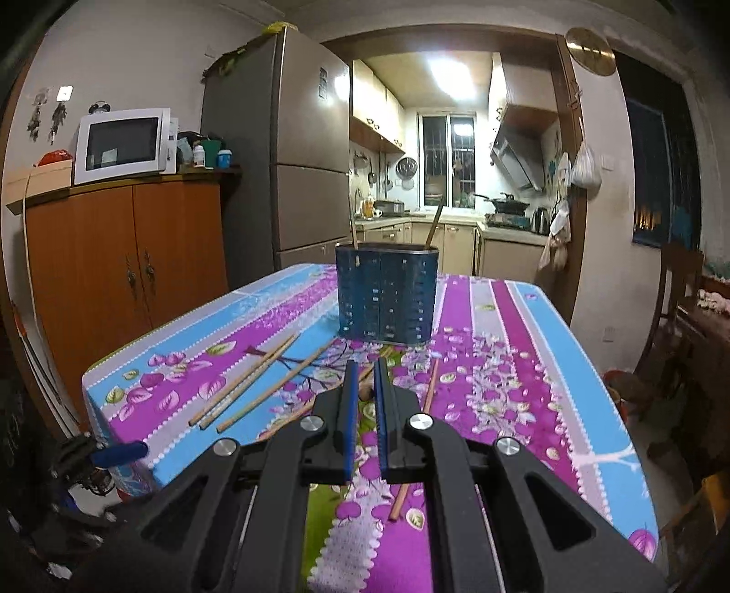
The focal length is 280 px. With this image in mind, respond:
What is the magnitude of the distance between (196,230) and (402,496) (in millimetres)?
1094

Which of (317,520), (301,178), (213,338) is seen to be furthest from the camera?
(301,178)

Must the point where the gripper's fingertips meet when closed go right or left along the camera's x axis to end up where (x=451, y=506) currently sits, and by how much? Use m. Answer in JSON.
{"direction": "right", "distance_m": 0.017}

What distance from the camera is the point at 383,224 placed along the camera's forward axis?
232.2 centimetres

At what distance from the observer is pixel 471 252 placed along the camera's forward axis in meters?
2.99

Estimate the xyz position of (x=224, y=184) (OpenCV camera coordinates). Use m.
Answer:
(-0.658, -0.546, 1.096)

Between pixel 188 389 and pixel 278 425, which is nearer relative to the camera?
pixel 278 425

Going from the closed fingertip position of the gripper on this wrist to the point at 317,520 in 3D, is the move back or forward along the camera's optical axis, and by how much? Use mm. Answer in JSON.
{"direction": "forward", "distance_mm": 28}

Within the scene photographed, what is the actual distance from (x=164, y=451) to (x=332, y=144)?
1373 mm

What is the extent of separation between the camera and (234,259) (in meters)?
1.18

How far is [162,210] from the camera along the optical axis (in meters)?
0.75

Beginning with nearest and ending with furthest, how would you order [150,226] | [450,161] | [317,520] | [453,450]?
[453,450], [317,520], [150,226], [450,161]

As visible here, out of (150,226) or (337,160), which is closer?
(150,226)

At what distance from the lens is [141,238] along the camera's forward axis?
695mm

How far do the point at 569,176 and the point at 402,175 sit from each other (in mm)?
2591

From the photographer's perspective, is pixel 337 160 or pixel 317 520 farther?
pixel 337 160

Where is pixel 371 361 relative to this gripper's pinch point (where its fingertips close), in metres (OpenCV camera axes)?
(0.006, 0.044, 0.239)

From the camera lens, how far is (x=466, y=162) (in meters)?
3.22

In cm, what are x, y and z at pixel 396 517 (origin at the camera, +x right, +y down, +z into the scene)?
(2.1, 15.5, 15.6)

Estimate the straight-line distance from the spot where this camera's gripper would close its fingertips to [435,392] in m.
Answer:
0.20

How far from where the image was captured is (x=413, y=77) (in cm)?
214.4

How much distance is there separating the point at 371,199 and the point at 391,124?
967 mm

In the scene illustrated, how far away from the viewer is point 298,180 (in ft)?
3.47

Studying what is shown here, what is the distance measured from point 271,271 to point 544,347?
100.6 centimetres

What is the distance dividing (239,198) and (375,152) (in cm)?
268.8

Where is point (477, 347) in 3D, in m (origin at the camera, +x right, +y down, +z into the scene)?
(0.167, 0.069, 0.397)

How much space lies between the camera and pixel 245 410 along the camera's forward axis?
266mm
